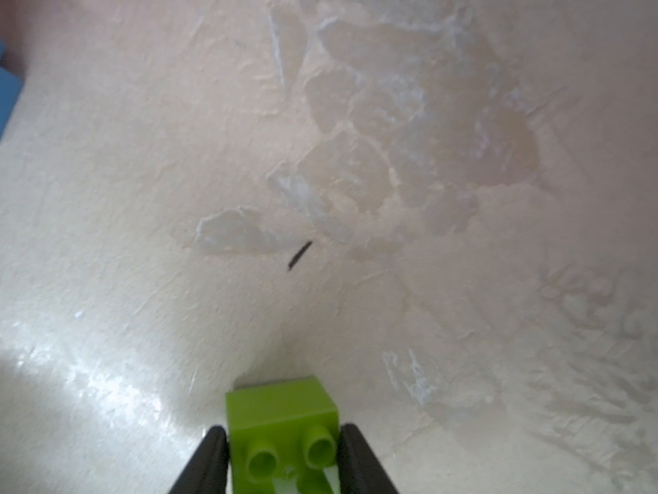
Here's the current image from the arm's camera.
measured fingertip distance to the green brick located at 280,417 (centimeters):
1.3
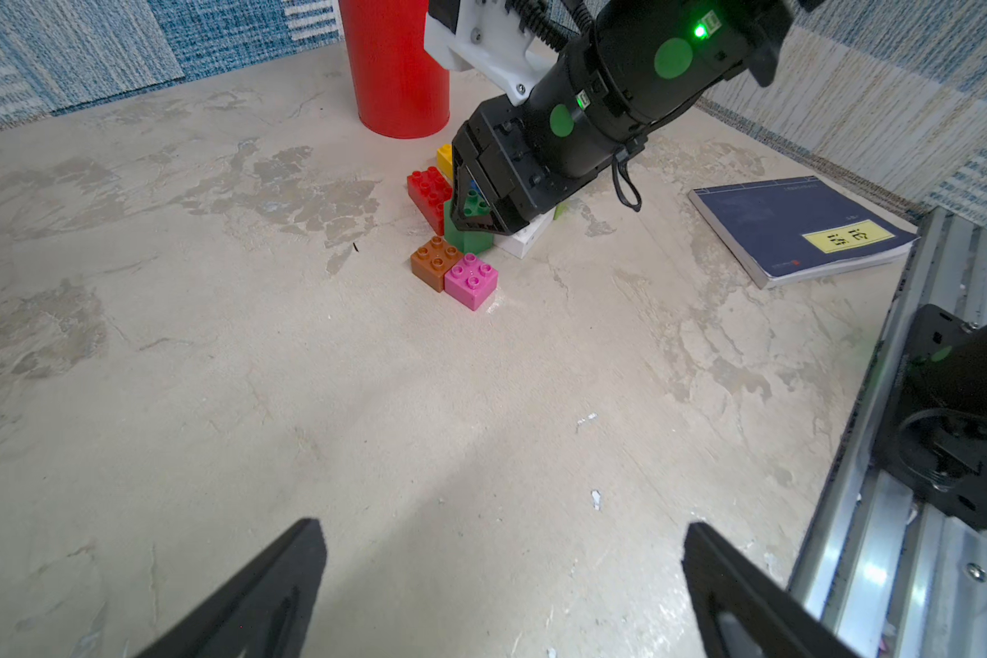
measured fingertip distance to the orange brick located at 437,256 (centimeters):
23.9
